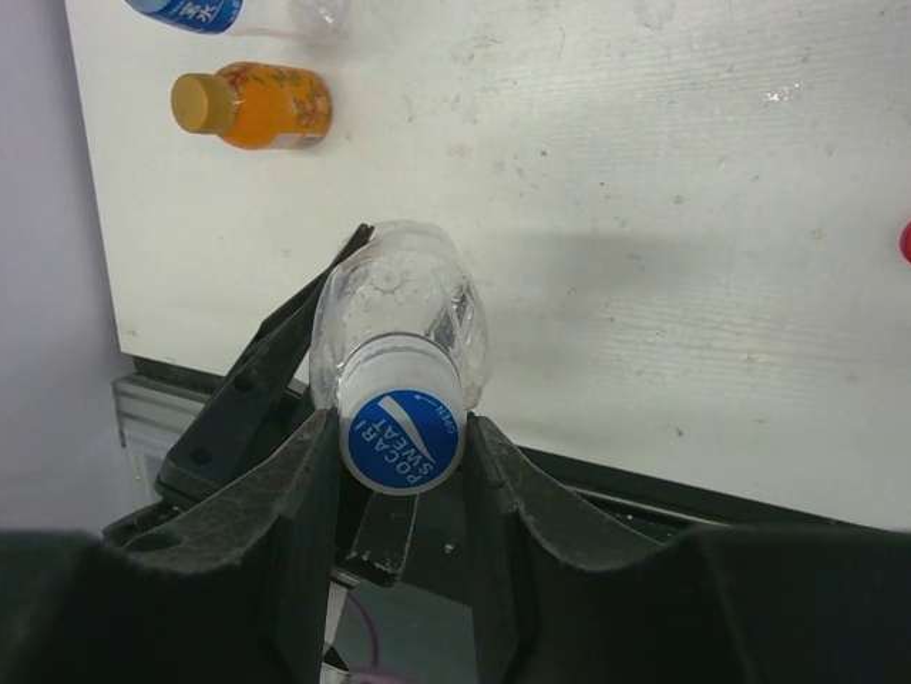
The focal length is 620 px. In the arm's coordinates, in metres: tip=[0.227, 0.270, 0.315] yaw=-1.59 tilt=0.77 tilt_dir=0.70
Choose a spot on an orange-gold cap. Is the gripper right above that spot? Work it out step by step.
Orange-gold cap: pixel (201, 96)
Going straight down, the gripper lands at: (662, 242)
Offset right in the image ≈ -0.284 m
Offset up in the image ≈ 0.091 m
Image right, in the arm's axes = (cos(yaw), sin(yaw)) = (cos(-1.59), sin(-1.59)) = (-0.019, -1.000)
Image up, in the arm's axes = (-sin(yaw), cos(yaw)) = (1.000, -0.019)
Move = offset right × image right + offset up × image up = -0.284 × (-0.019, -1.000) + 0.091 × (1.000, -0.019) = (0.096, 0.282) m
Target = tip + move = (0.227, 0.270) + (0.096, 0.282) = (0.323, 0.552) m
Distance to move = √(0.096² + 0.282²) = 0.298 m
Lined up (within 0.02 m)? 0.298 ≥ 0.02, so no
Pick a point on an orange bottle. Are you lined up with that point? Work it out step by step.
Orange bottle: pixel (255, 103)
Going straight down, the gripper lands at: (662, 242)
Offset right in the image ≈ -0.273 m
Offset up in the image ≈ 0.087 m
Image right, in the arm's axes = (cos(yaw), sin(yaw)) = (cos(-1.59), sin(-1.59)) = (-0.019, -1.000)
Image up, in the arm's axes = (-sin(yaw), cos(yaw)) = (1.000, -0.019)
Move = offset right × image right + offset up × image up = -0.273 × (-0.019, -1.000) + 0.087 × (1.000, -0.019) = (0.092, 0.271) m
Target = tip + move = (0.227, 0.270) + (0.092, 0.271) = (0.319, 0.541) m
Distance to move = √(0.092² + 0.271²) = 0.286 m
Lined up (within 0.02 m)? 0.286 ≥ 0.02, so no
